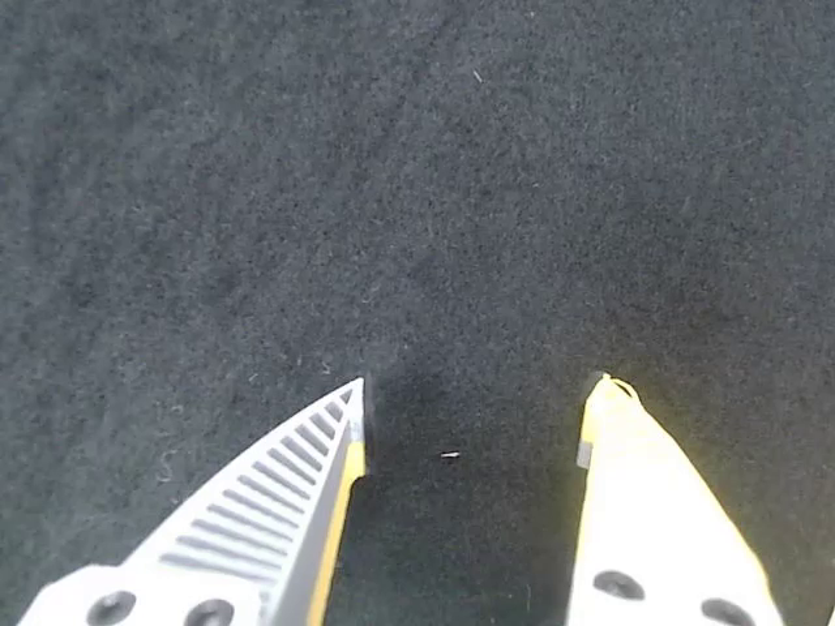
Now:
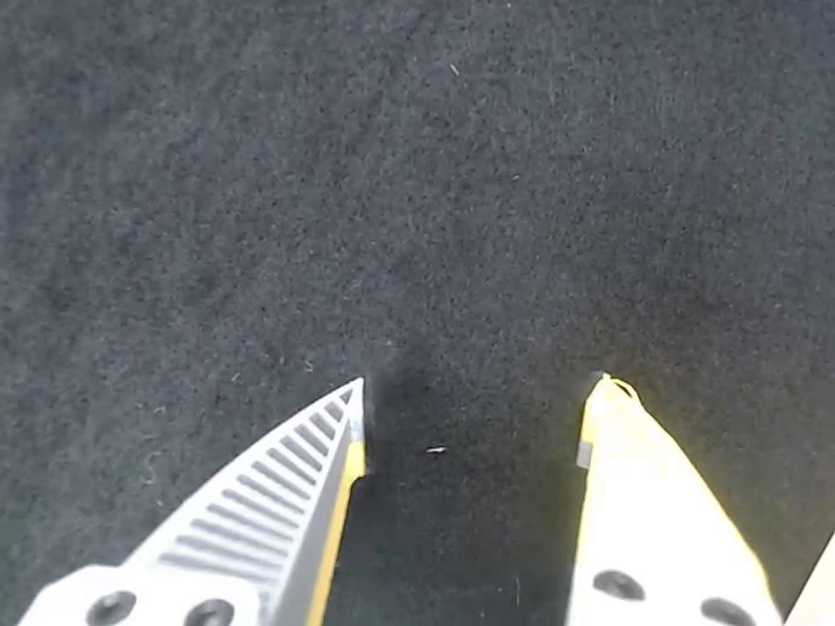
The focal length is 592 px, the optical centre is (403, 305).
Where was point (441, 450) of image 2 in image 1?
[456, 455]
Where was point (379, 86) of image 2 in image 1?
[401, 91]
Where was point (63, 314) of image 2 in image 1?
[83, 310]
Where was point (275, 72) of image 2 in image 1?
[300, 74]
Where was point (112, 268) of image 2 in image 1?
[133, 265]
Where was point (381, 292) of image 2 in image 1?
[400, 296]
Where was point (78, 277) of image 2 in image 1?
[99, 273]
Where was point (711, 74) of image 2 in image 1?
[731, 88]
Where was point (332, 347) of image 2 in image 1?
[349, 350]
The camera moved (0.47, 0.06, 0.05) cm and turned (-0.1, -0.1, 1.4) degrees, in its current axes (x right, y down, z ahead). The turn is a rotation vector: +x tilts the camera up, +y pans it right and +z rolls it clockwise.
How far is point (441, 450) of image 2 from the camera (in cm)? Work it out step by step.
In image 1: (456, 455)
Lens distortion: small
With the camera's turn undone = (456, 455) rotated by (0.1, 0.1, -1.4) degrees = (461, 453)
Shift in x = 461 - 441 = 20 px
Pixels from centre = 461 - 403 = 58 px
Depth = (focal length * move right - pixels from centre * move ahead) / shift = (592 * 0.47 - 58 * 0.05) / 20 = (278.24 - 2.9) / 20 = 275.34 / 20 = 13.8 cm
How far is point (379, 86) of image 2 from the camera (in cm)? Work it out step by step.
In image 1: (401, 91)
Lens distortion: small
With the camera's turn undone = (401, 91) rotated by (0.1, 0.1, -1.4) degrees = (397, 90)
Shift in x = 397 - 379 = 18 px
Pixels from centre = 397 - 403 = -6 px
Depth = (focal length * move right - pixels from centre * move ahead) / shift = (592 * 0.47 - (-6) * 0.05) / 18 = (278.24 - (-0.3)) / 18 = 278.54 / 18 = 15.5 cm
